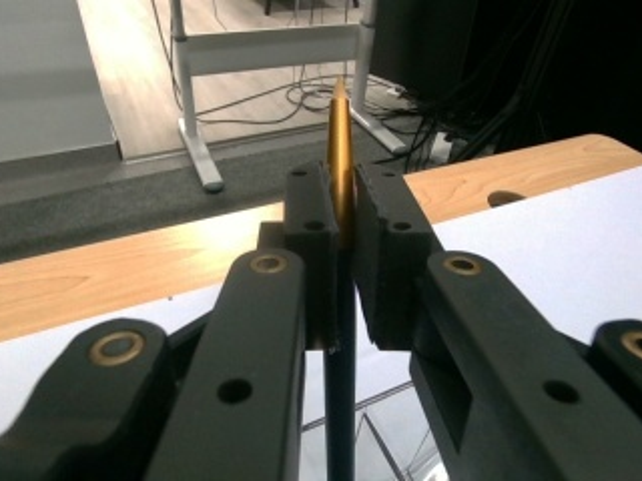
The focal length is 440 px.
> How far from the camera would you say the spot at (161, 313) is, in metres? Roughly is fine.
0.29 m
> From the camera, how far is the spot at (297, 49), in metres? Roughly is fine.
1.65 m
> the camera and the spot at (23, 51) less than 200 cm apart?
yes
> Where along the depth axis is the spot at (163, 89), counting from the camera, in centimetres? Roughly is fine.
207 cm
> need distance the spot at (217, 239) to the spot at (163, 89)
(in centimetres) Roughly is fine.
196 cm
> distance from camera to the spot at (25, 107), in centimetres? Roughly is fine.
135 cm
